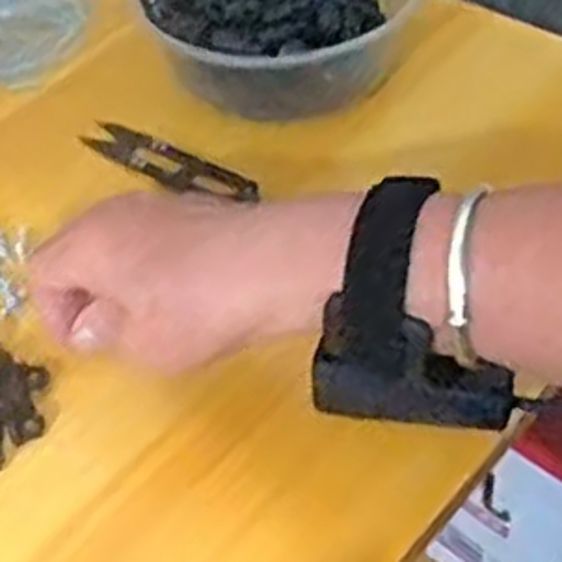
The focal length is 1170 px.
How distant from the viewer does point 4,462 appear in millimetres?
434

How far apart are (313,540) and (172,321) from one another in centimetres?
8.9

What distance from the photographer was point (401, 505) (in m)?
0.421

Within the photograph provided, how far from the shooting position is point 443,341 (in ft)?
1.230

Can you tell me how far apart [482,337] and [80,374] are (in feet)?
0.533

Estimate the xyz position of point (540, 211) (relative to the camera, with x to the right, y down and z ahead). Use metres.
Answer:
(0.077, -0.021, 0.358)

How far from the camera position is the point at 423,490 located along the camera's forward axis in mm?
422

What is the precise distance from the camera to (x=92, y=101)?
1.836 feet

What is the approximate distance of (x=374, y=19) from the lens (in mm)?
564

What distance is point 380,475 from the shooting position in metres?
0.425

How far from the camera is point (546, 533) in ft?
2.783

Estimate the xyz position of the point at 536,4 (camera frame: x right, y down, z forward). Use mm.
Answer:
(230, -250, 1062)

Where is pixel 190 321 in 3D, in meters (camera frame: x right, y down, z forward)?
(-0.031, 0.014, 0.403)

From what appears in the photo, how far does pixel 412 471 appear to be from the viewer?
424mm
